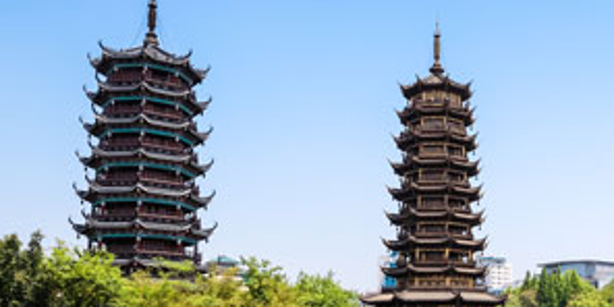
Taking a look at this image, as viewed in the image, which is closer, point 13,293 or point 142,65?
point 13,293

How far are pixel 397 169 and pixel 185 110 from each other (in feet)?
58.6

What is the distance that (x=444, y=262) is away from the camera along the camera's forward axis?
68.6 m

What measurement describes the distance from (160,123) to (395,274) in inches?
860

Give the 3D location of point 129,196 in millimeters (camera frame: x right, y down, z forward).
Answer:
(-11261, 2886, 60426)

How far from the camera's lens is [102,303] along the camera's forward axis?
39.7 meters

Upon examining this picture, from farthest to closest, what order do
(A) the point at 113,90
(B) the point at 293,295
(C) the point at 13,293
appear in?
(A) the point at 113,90, (B) the point at 293,295, (C) the point at 13,293

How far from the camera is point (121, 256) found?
5949cm

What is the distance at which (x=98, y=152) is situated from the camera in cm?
6241

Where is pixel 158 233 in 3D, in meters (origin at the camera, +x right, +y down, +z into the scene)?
(-9.38, 5.29, 59.67)

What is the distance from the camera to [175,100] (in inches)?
2523

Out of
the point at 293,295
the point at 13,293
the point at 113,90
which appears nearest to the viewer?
the point at 13,293

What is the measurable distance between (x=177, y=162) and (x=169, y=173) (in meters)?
1.28

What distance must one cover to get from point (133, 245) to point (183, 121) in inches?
371

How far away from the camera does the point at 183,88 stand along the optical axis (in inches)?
2552

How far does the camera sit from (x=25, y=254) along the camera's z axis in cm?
3890

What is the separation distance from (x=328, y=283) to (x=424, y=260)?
17.6 m

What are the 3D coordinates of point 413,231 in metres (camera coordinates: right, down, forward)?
(8.62, 6.29, 70.23)

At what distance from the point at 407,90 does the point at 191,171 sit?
67.3 ft

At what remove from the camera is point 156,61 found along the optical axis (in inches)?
2517

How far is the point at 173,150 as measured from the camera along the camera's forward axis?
2472 inches
